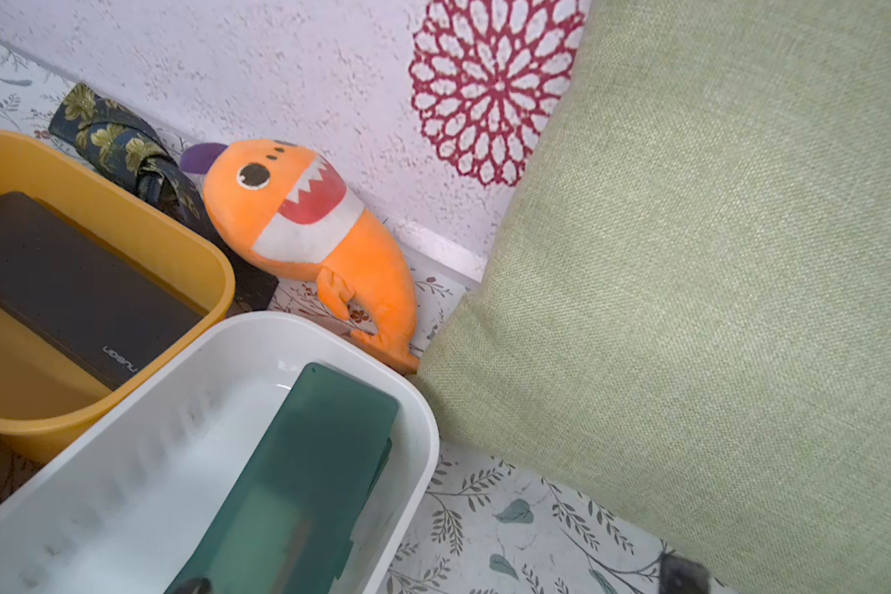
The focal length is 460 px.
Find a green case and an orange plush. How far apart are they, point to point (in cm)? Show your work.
Green case: pixel (277, 540), depth ≈ 24.6 cm
Orange plush: pixel (287, 213), depth ≈ 35.8 cm
Offset across the image ≈ 19.6 cm
Depth offset = 35.8 − 24.6 = 11.2 cm
Straight-line distance = √(offset across the image² + depth offset²) = √(19.6² + 11.2²) = 22.6 cm
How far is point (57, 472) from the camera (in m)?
0.220
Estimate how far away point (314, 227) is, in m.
0.368
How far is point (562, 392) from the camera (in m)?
0.303
